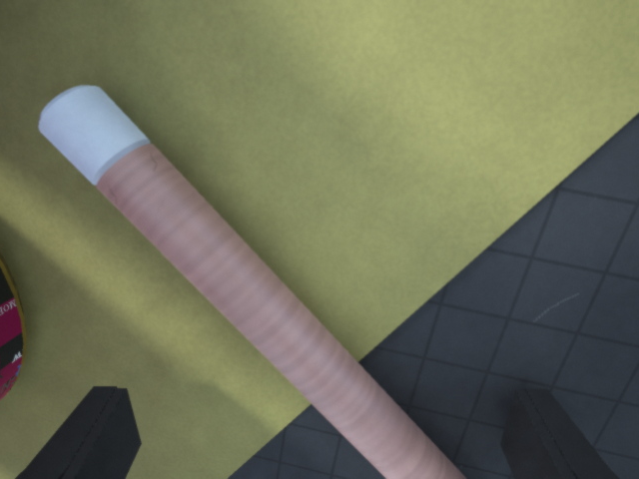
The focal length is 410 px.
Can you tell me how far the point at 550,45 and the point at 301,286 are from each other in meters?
0.061

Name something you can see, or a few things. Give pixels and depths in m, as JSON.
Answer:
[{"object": "marker", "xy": [237, 281], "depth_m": 0.074}]

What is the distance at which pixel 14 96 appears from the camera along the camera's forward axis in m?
0.081

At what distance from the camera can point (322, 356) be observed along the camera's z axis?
0.257ft

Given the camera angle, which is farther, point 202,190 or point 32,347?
point 32,347

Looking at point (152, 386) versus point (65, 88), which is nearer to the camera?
point (65, 88)

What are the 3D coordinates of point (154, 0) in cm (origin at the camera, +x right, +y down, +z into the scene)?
(-2.8, -4.0, 7.1)

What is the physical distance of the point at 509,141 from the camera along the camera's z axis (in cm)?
6.9

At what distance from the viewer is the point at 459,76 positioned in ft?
0.218

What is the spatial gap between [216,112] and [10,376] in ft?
0.262

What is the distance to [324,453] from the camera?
4.05 inches

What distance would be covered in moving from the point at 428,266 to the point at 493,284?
13mm

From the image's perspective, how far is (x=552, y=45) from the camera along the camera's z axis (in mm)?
63

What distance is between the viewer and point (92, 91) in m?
0.071

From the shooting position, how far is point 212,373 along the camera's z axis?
0.098 meters

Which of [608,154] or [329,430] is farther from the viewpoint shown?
[329,430]

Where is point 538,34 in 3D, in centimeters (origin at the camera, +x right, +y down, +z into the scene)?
(3.4, -3.2, 6.3)

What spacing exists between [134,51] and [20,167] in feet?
0.118
